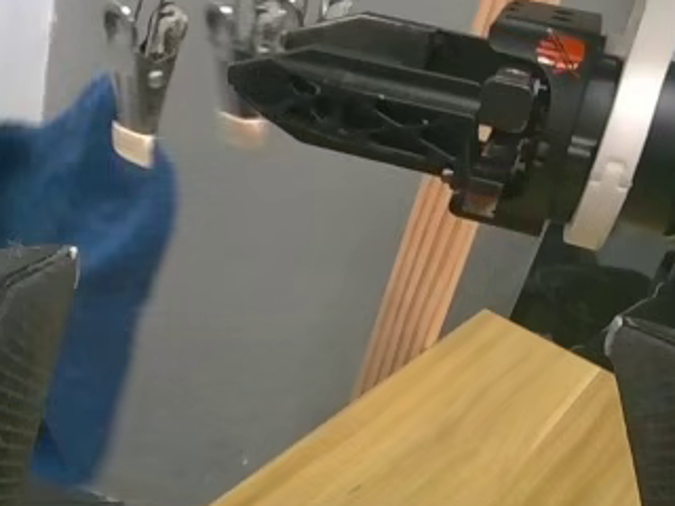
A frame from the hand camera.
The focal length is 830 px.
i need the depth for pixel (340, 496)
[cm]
About 46.8 cm.
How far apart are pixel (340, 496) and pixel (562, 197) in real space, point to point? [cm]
Best guess: 29.9 cm.
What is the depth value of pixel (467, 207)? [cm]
It's 22.3 cm away.
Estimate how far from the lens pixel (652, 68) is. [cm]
About 20.5 cm.
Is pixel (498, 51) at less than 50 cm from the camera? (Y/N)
Y
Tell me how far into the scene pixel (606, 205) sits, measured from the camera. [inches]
Its depth is about 8.4 in.
